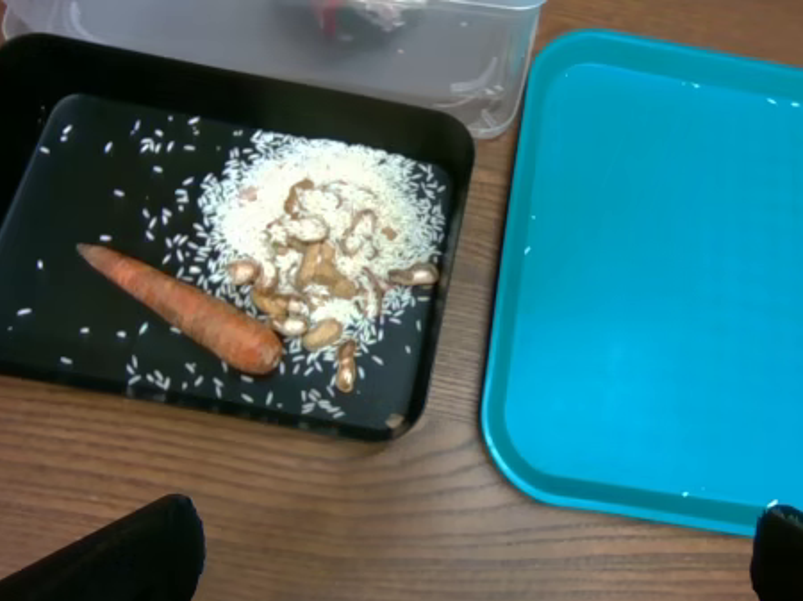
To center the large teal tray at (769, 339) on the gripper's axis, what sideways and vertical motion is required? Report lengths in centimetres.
17.5 right, 9.0 down
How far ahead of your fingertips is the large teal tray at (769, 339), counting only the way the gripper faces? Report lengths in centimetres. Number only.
23.8
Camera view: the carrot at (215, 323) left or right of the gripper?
left
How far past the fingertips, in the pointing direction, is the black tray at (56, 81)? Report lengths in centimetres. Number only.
29.6
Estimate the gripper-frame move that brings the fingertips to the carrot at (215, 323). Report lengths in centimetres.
13.6 left, 5.9 down, 19.6 forward
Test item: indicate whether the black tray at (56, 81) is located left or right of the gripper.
left
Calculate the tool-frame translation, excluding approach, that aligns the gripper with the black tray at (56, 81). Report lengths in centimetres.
25.1 left, 5.1 up
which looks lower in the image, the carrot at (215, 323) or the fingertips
the fingertips
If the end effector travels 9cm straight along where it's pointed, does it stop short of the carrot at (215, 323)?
yes
